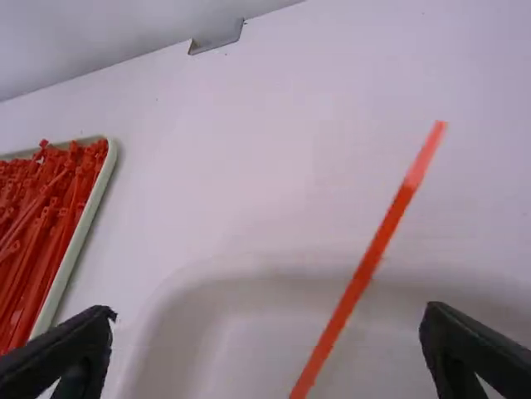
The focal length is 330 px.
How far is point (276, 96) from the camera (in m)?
0.264
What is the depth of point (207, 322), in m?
0.184
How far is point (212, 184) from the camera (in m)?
0.248
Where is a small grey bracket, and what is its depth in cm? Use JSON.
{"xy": [200, 46], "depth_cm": 36.1}
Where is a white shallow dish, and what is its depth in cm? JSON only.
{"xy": [60, 283], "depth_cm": 25.3}
